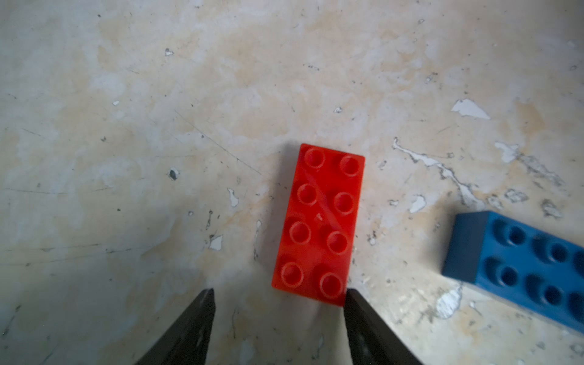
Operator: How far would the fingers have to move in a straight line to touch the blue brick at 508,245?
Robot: 9.7cm
